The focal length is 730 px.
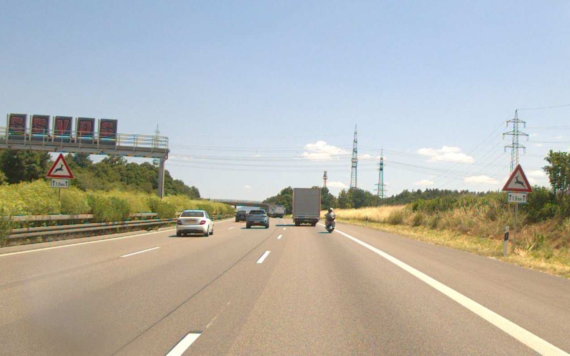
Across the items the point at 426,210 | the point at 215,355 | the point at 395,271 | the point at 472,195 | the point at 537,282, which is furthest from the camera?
the point at 426,210

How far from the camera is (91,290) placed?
1371 centimetres

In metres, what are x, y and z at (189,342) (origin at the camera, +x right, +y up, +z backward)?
(-1.09, -1.79, -8.36)

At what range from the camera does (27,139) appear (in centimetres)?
6413

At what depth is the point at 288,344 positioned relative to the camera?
8177mm

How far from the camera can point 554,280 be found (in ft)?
51.7

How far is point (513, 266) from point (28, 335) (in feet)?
46.9

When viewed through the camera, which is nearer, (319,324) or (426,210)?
(319,324)

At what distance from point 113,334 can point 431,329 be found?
395 centimetres

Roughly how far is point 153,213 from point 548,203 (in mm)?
28431

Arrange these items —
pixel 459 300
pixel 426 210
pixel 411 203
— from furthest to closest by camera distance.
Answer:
pixel 411 203, pixel 426 210, pixel 459 300

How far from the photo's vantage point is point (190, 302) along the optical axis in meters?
12.0

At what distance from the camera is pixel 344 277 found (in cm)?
1631

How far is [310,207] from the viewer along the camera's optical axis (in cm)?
6851

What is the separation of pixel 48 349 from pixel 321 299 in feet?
17.8

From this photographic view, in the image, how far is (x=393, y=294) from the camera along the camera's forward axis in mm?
13159

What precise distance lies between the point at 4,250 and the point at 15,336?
17081mm

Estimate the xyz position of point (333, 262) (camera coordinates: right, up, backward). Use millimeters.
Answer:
(1413, -2316, -20886)

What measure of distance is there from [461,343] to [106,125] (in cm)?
5910

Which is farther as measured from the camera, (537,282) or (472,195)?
(472,195)

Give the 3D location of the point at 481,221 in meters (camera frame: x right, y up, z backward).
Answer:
(10.71, -2.28, -39.05)

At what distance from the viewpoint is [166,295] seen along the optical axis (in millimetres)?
12858

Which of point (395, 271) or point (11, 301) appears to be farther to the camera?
point (395, 271)
